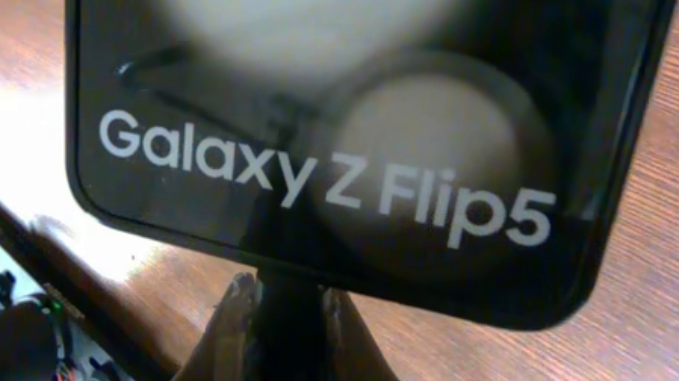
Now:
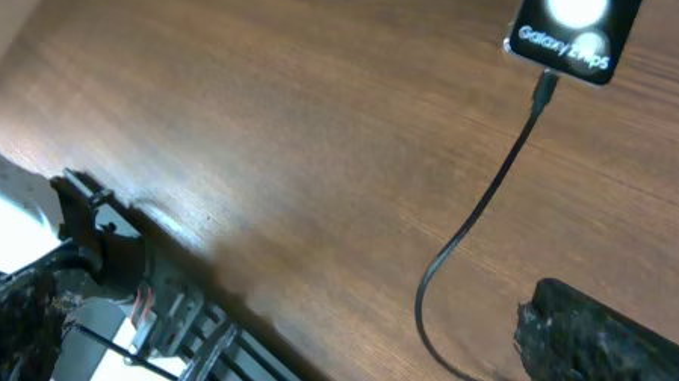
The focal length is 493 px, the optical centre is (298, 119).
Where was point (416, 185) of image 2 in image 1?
hidden
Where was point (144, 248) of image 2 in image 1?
[52, 314]
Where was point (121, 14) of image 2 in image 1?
out of view
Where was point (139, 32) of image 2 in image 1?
out of view
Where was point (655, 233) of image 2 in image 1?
out of view
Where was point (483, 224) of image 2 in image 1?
hidden
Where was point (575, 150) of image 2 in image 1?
out of view
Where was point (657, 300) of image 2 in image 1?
out of view
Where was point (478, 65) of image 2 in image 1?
hidden
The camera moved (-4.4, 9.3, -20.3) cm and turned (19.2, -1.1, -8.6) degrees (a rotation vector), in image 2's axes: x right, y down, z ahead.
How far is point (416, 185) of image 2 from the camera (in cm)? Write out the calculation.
Match in image 1: hidden, so can't triangulate
Estimated depth ≈ 42.7 cm
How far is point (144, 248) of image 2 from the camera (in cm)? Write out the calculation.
Match in image 1: (52, 314)
Lens distortion: small
With the camera's turn undone = (52, 314) rotated by (-19.2, 1.1, 8.6) degrees = (-31, 488)
Shift in y = 488 − 248 = 240 px
Pixels from centre = 488 − 119 = 369 px
Depth = (focal length × move down − pixels from centre × move ahead) ÷ shift = (493 × 9.3 − 369 × (-20.3)) ÷ 240 = (4584.9 − (-7490.7)) ÷ 240 = 12075.6 ÷ 240 = 50.3 cm
